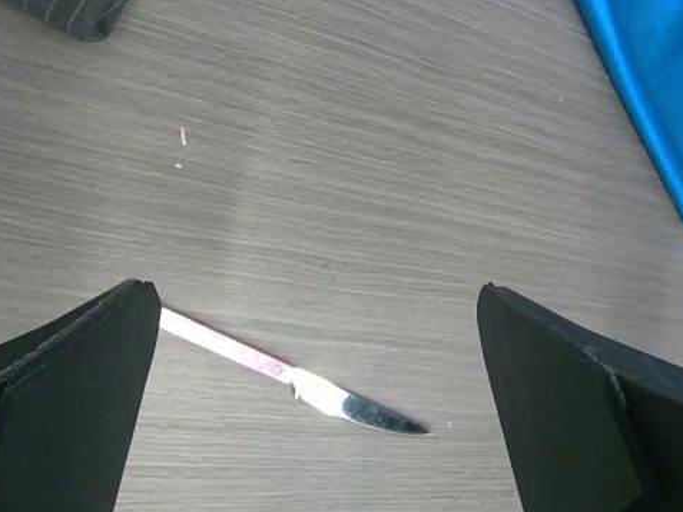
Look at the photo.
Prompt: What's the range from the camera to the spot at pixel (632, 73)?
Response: Close to 45.2 centimetres.

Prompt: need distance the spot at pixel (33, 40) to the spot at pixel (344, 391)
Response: approx 28.2 centimetres

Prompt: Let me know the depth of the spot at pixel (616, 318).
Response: The spot at pixel (616, 318) sits about 47.9 centimetres away.

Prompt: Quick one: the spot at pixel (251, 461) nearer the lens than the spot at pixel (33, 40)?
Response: No.

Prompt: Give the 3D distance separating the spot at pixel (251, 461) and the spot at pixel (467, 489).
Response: approx 17.3 centimetres

